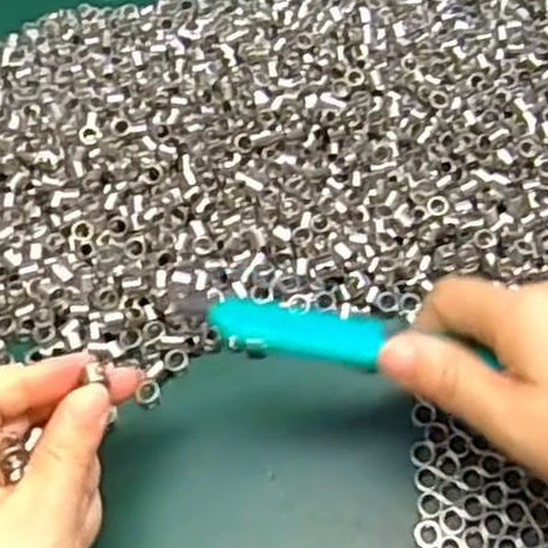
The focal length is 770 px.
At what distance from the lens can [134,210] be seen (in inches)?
15.93

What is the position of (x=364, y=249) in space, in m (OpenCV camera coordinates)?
(0.044, -0.012, 0.375)

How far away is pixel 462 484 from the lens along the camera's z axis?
32.4cm

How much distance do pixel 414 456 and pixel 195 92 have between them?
21.8 centimetres

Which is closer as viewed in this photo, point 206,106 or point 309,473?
point 309,473

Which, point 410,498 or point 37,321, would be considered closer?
point 410,498

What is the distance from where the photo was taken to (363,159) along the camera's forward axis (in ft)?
1.293

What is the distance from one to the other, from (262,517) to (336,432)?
0.148 feet

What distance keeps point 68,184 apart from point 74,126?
3.4cm

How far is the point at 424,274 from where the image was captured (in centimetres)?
36.9

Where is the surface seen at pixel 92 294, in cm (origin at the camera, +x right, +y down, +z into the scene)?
(-8.5, 0.8, 38.6)

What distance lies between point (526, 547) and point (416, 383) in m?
0.095

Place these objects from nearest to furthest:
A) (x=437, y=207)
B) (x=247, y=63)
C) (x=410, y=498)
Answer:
1. (x=410, y=498)
2. (x=437, y=207)
3. (x=247, y=63)

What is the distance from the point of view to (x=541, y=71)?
408 mm

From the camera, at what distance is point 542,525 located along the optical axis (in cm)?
31.2

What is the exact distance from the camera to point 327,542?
328 millimetres

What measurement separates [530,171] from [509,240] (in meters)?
0.040

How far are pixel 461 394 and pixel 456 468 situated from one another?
80mm

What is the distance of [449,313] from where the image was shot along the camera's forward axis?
28.5 centimetres

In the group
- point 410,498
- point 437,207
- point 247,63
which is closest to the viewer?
point 410,498

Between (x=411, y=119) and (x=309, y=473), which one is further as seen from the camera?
(x=411, y=119)

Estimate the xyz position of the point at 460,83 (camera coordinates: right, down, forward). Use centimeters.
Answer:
(10.2, -10.4, 40.7)

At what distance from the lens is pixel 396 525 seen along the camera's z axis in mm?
323
